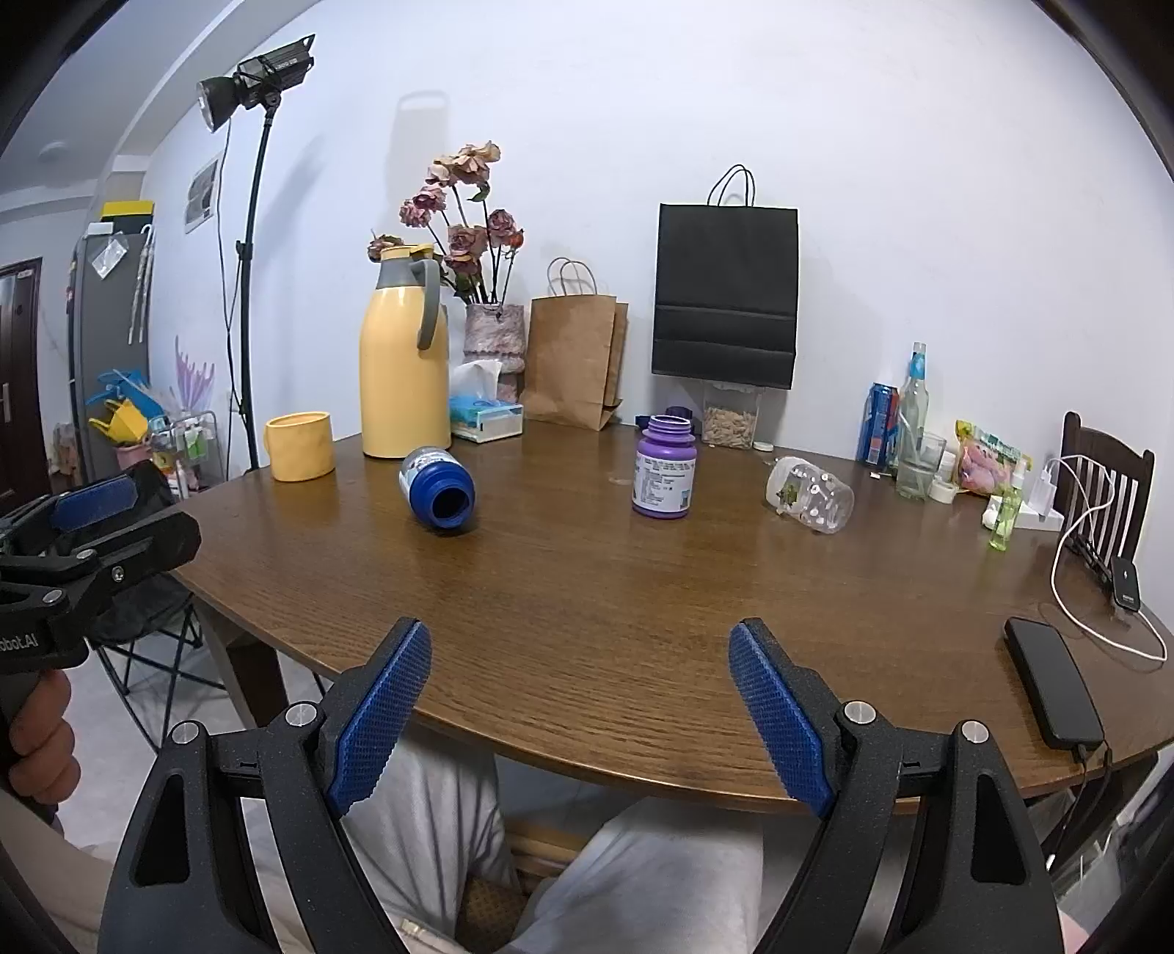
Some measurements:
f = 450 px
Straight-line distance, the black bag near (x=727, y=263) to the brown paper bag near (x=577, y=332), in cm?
The distance separating the black bag near (x=727, y=263) and the brown paper bag near (x=577, y=332) is roughly 32.0 centimeters.
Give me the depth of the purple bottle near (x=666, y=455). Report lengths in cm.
In camera coordinates, the purple bottle near (x=666, y=455) has a depth of 43.7 centimeters.
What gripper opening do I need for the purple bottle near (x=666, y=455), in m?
For the purple bottle near (x=666, y=455), the width is 0.060 meters.
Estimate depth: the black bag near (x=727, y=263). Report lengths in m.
In this image, the depth of the black bag near (x=727, y=263) is roughly 0.661 meters.
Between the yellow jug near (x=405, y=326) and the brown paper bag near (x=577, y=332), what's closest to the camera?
In the comparison between the yellow jug near (x=405, y=326) and the brown paper bag near (x=577, y=332), the closer to the camera is the yellow jug.
